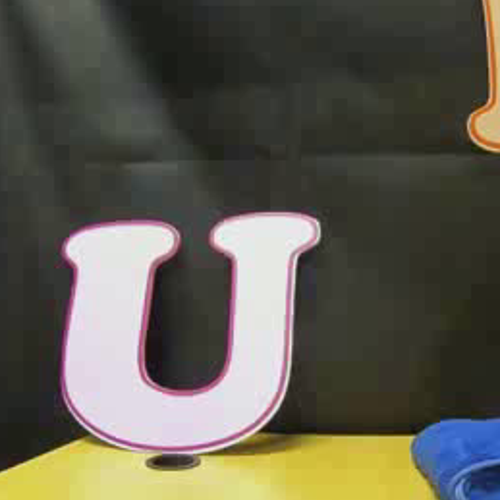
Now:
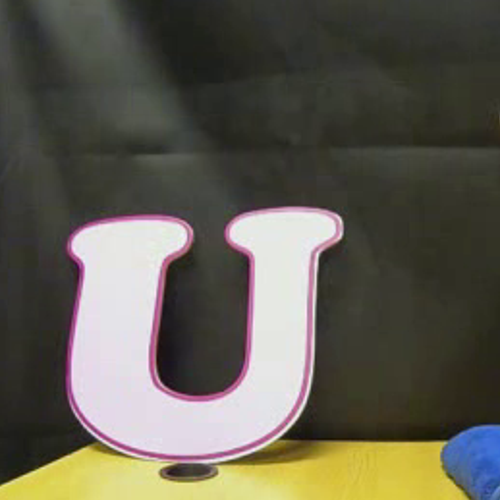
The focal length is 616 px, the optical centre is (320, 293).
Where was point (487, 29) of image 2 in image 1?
[457, 39]
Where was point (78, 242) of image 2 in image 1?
[72, 246]
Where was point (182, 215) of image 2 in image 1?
[170, 220]
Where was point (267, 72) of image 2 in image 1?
[248, 83]
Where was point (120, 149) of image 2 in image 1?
[111, 157]
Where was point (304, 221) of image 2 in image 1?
[284, 225]
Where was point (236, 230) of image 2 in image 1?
[220, 234]
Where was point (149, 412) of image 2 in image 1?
[138, 406]
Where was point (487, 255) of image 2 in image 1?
[457, 257]
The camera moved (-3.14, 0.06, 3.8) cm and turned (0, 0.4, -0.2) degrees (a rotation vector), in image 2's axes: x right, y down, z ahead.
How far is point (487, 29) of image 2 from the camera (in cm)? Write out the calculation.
Match in image 1: (457, 39)
Lens distortion: too large to triangulate
Estimated depth ≈ 63.0 cm
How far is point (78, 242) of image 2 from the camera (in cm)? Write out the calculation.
Match in image 1: (72, 246)
Lens distortion: too large to triangulate
Estimated depth ≈ 73.8 cm
